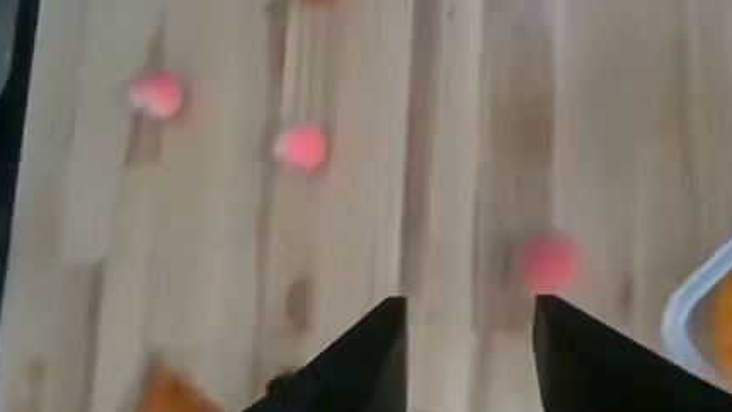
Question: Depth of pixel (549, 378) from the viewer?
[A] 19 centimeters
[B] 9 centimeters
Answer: [B]

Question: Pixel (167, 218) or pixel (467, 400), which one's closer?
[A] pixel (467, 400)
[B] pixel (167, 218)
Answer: [A]

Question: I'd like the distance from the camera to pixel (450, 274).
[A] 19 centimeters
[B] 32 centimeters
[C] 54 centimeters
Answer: [B]

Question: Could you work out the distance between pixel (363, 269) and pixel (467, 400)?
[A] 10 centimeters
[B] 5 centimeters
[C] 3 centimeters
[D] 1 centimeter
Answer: [A]

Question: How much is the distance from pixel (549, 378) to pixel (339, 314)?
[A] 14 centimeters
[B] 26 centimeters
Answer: [B]

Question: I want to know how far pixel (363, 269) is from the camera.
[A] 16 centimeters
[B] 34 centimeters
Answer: [B]

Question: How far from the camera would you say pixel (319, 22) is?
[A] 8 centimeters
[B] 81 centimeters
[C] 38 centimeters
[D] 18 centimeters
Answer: [C]

